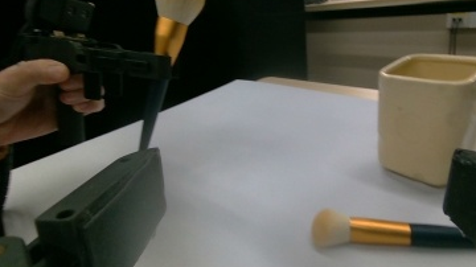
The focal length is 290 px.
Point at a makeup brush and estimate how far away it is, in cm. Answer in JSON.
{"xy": [339, 229], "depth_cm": 23.0}
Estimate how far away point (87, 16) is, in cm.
29.4
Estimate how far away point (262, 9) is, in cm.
142.5
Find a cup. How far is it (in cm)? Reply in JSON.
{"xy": [433, 91], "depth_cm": 23.7}
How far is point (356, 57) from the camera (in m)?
1.652
